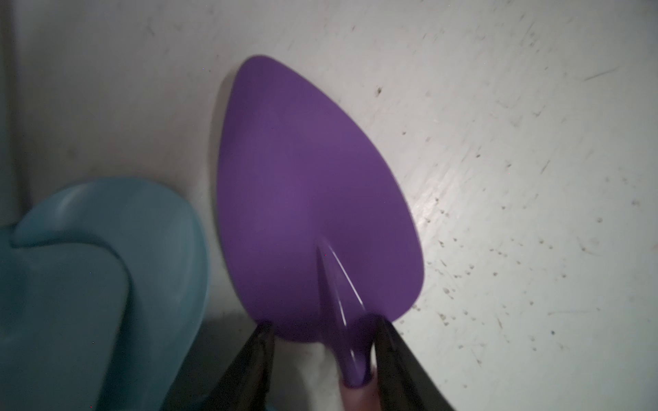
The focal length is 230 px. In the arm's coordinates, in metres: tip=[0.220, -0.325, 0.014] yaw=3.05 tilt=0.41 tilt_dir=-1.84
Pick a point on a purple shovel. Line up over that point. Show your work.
Purple shovel: at (320, 246)
Spot straight below the gripper: (325, 331)
Gap right in the picture ≈ -0.002 m
Gap up in the picture ≈ 0.035 m
Picture right, in the arm's axes = (cos(yaw), sin(yaw)) = (cos(3.05), sin(3.05)) = (-0.996, 0.091)
Picture up, in the arm's axes = (-sin(yaw), cos(yaw)) = (-0.091, -0.996)
Move = gap right × picture right + gap up × picture up = -0.002 × (-0.996, 0.091) + 0.035 × (-0.091, -0.996) = (-0.001, -0.035) m
New position = tip + move = (0.220, -0.325) + (-0.001, -0.035) = (0.219, -0.360) m
Length of the move = √((-0.001)² + (-0.035)²) = 0.035 m
Lined up before the move (within 0.02 m)? 0.035 ≥ 0.02, so no
